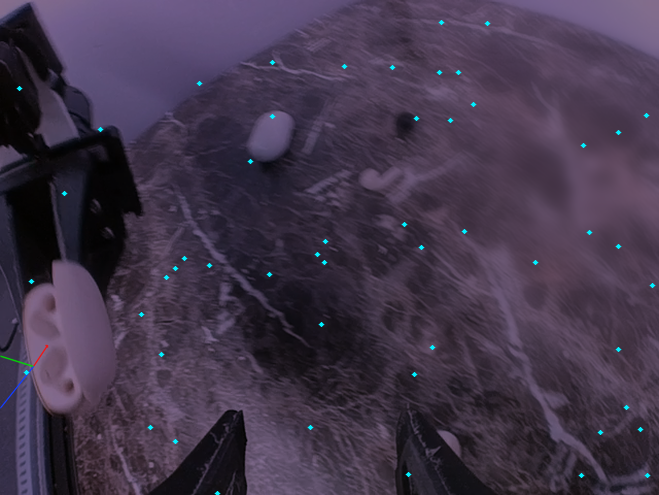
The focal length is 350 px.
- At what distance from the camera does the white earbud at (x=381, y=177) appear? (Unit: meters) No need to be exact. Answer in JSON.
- {"answer_m": 0.26}
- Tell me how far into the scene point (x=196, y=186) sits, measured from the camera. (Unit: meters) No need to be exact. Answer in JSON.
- {"answer_m": 0.37}
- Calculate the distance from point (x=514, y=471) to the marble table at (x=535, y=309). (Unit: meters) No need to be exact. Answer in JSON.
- {"answer_m": 0.09}
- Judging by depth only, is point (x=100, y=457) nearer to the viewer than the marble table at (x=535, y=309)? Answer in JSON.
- {"answer": false}
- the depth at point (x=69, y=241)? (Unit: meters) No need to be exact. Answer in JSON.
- {"answer_m": 0.13}
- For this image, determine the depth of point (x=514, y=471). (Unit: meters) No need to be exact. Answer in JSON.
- {"answer_m": 0.13}
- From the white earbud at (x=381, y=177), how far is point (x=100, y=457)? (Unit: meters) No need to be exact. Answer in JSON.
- {"answer_m": 0.32}
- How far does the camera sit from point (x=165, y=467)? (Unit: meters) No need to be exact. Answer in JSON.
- {"answer_m": 0.19}
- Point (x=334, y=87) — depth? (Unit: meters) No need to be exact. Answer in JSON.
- {"answer_m": 0.38}
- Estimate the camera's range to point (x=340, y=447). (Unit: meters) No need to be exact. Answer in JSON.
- {"answer_m": 0.17}
